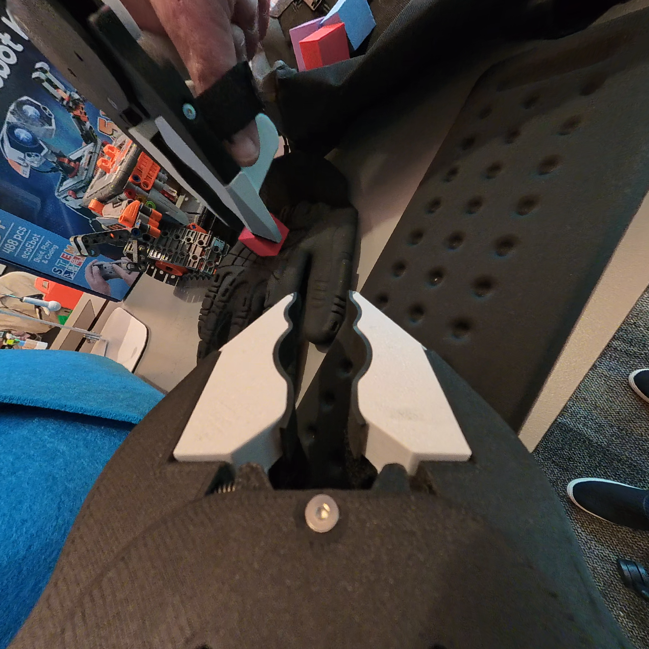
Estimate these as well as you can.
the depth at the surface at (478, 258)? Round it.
The camera is 0.13 m from the surface at (478, 258).
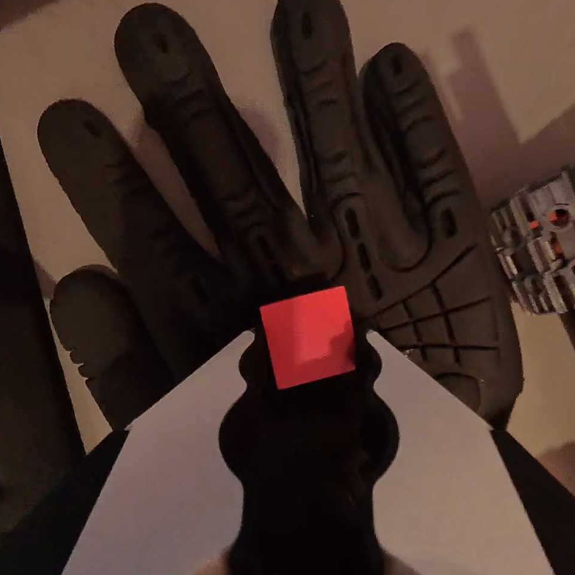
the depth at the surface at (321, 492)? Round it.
The camera is 0.15 m from the surface at (321, 492).
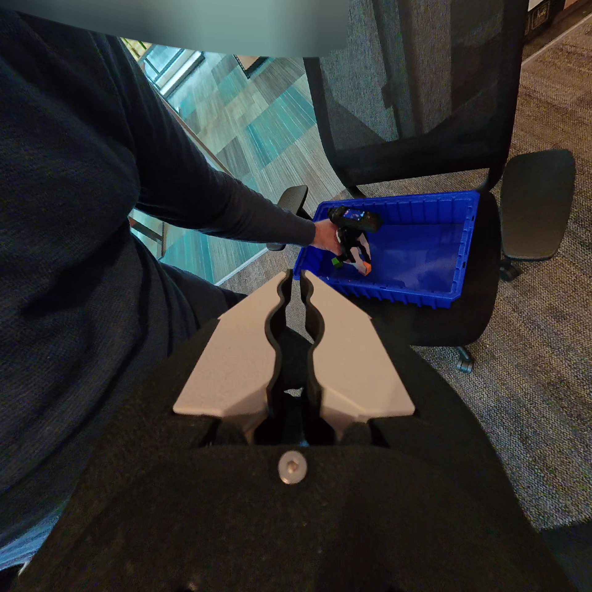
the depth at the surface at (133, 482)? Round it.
The camera is 0.05 m from the surface at (133, 482).
